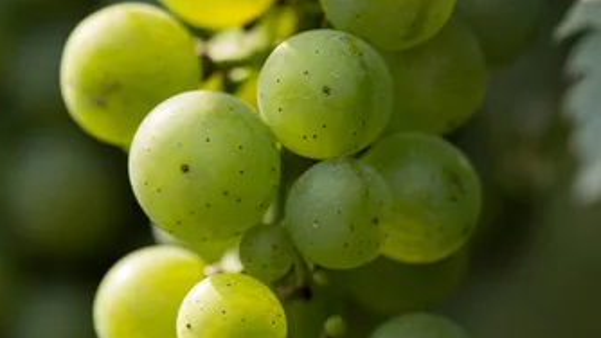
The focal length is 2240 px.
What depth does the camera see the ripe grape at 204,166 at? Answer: approximately 212mm
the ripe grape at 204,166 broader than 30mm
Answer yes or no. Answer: no
